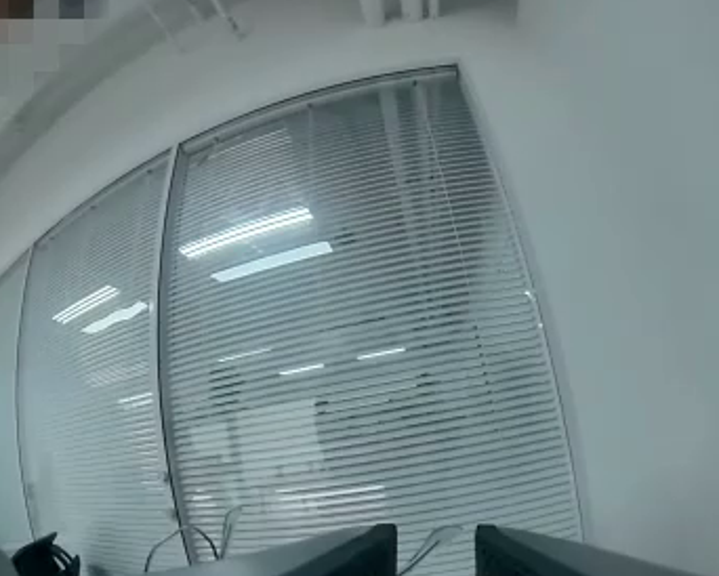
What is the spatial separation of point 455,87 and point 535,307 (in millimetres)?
837

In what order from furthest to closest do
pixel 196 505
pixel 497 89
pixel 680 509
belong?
1. pixel 497 89
2. pixel 196 505
3. pixel 680 509

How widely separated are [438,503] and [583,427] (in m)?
0.361

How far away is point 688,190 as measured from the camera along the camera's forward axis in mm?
402

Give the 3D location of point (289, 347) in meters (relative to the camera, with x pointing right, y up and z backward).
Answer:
(-0.184, -0.149, -0.820)

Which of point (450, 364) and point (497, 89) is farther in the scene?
point (497, 89)

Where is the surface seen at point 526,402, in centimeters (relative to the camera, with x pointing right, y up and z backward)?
(36.2, -24.3, -59.5)

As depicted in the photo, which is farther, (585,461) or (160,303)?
(160,303)

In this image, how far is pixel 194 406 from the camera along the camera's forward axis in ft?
2.796

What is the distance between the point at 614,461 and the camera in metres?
0.446

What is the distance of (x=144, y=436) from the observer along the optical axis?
877mm

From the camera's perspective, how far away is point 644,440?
0.438m

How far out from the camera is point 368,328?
2.538 feet

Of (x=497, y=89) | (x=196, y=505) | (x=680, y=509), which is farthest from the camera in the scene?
(x=497, y=89)

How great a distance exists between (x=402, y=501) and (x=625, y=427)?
1.720 feet

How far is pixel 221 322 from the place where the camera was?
3.016 feet

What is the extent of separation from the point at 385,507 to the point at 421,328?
427 mm

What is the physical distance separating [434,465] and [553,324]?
1.364 ft

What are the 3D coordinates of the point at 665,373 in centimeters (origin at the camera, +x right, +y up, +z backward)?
(64.5, -15.0, -46.3)

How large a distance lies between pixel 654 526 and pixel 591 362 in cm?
40.5

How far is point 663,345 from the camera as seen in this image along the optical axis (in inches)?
18.91

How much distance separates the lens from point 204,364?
88.8 centimetres
